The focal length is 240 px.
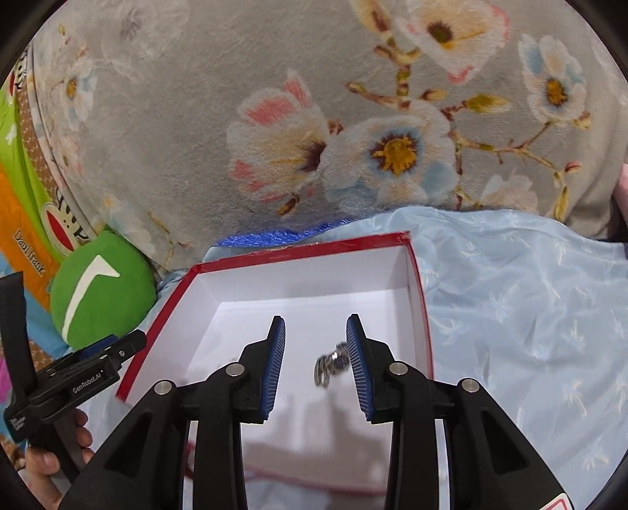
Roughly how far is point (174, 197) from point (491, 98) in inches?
21.94

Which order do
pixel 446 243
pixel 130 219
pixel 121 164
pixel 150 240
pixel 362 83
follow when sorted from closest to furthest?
pixel 362 83 < pixel 446 243 < pixel 121 164 < pixel 130 219 < pixel 150 240

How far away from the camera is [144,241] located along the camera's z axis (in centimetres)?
47.7

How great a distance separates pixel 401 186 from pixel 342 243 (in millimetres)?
154

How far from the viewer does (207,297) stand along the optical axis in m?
0.38

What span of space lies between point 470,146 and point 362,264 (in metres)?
0.25

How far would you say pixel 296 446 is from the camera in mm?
195

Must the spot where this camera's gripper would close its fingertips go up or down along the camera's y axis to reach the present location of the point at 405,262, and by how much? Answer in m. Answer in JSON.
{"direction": "up", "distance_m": 0.038}

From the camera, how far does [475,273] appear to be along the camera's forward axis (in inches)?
10.34

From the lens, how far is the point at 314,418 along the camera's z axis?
21.5cm

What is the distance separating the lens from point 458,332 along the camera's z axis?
0.24 meters

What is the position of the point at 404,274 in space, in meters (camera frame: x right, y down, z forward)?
(0.111, 0.014, 0.292)

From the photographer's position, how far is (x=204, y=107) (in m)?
0.27

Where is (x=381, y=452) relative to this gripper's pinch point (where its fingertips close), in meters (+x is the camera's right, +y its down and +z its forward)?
(0.059, 0.137, 0.038)

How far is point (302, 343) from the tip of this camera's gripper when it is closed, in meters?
0.18

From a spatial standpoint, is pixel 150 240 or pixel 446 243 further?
pixel 150 240

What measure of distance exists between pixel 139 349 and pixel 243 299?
227mm

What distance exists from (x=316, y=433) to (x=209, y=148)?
410 millimetres

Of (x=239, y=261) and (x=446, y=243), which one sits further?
(x=239, y=261)

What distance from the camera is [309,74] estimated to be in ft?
0.78

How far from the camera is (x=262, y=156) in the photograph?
0.34m

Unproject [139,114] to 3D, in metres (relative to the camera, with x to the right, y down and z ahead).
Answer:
(-0.296, -0.250, 0.269)

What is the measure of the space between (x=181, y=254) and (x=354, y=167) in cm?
42.3

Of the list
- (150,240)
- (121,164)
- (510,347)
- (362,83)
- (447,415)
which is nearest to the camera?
(447,415)

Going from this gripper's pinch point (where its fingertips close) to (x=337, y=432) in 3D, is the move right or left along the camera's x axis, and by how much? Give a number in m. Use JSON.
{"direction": "right", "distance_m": 0.020}

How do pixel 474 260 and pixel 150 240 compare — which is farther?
pixel 150 240

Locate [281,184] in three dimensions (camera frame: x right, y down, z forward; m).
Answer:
(-0.055, -0.126, 0.371)
